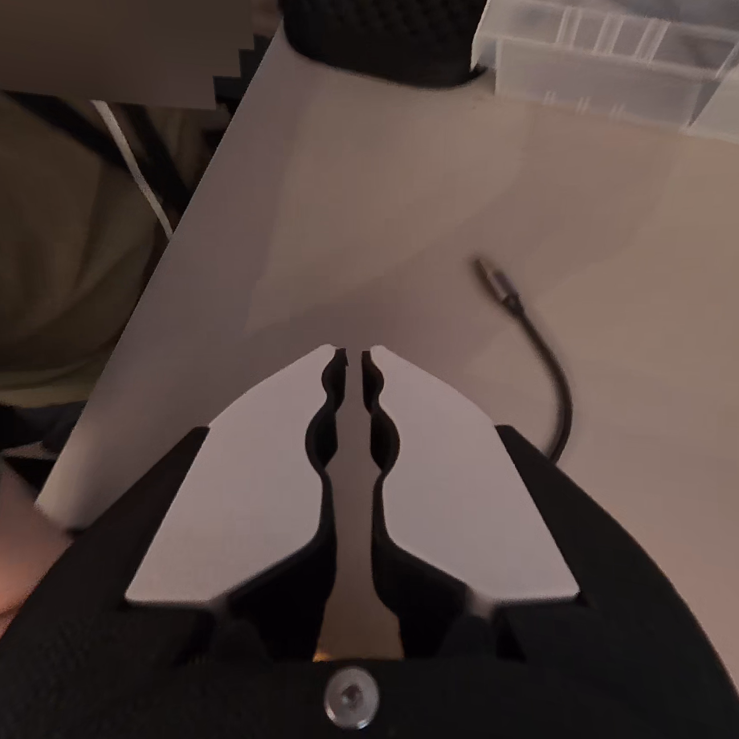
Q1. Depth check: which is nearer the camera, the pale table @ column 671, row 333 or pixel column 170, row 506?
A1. pixel column 170, row 506

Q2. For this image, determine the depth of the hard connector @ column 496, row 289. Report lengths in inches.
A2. roughly 11.8 inches

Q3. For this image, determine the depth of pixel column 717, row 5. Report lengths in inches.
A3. roughly 9.4 inches

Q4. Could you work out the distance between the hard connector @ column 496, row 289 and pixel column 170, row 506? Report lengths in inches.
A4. roughly 10.3 inches

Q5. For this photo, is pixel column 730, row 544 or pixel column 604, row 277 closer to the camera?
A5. pixel column 730, row 544

